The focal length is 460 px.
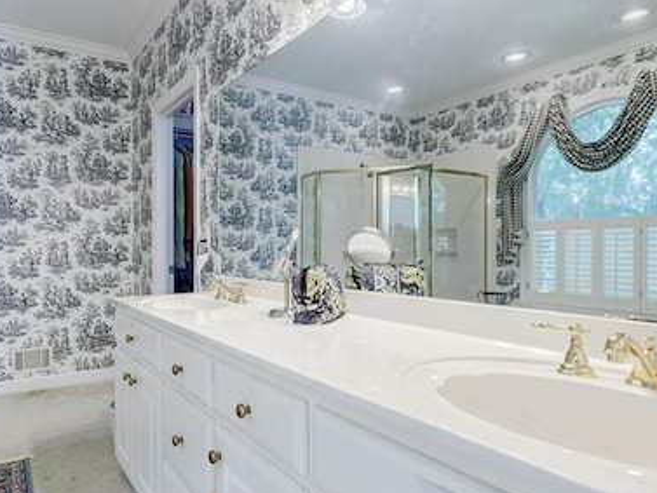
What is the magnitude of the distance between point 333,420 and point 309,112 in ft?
4.08

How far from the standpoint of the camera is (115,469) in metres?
1.96

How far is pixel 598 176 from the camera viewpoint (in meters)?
1.02

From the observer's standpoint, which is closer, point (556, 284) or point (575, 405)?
point (575, 405)

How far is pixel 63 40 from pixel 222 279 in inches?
96.1

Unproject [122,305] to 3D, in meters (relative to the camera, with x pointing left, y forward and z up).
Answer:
(0.87, 1.83, -0.25)

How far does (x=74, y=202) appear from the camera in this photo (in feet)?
10.8

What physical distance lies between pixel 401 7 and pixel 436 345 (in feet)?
3.15

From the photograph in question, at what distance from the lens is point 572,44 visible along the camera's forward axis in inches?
41.4

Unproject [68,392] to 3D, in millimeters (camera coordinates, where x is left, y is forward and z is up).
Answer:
(1869, 3043, -1055)

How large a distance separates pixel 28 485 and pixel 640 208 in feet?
7.48

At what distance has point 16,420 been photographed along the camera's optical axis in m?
2.47

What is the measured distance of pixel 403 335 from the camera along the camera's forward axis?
124 cm

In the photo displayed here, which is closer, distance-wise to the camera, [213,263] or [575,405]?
[575,405]

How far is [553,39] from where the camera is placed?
1085 mm

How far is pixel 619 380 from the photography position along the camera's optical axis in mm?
840

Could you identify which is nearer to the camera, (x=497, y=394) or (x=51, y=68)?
(x=497, y=394)

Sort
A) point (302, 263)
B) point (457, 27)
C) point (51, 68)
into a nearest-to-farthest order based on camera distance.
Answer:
1. point (457, 27)
2. point (302, 263)
3. point (51, 68)

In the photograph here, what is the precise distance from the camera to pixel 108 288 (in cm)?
346

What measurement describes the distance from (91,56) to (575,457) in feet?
12.9

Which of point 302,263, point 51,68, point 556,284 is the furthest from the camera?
point 51,68

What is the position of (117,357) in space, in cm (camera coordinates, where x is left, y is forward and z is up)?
(93, 189, -49)

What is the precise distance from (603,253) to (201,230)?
1.96 metres
